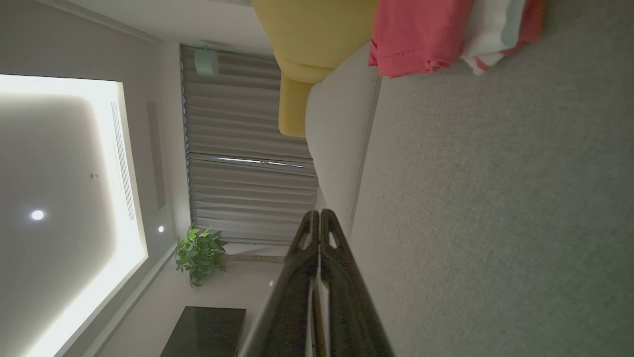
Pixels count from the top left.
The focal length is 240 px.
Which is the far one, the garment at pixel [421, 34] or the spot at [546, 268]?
The garment at pixel [421, 34].
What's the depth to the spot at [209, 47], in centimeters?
302.1 cm.
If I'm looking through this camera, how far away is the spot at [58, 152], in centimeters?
203.4 cm.
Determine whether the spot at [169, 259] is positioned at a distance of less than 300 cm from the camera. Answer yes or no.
No.
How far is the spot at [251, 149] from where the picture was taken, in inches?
144.8 in.
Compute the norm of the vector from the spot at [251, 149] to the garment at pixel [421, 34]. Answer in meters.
3.704 m.
